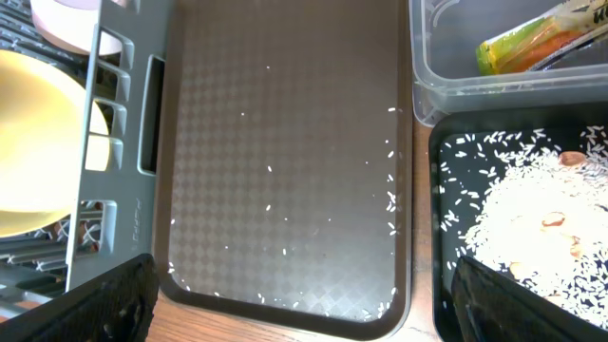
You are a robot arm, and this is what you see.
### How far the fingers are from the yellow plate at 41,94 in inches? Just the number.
15.4

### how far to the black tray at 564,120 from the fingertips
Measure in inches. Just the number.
10.6

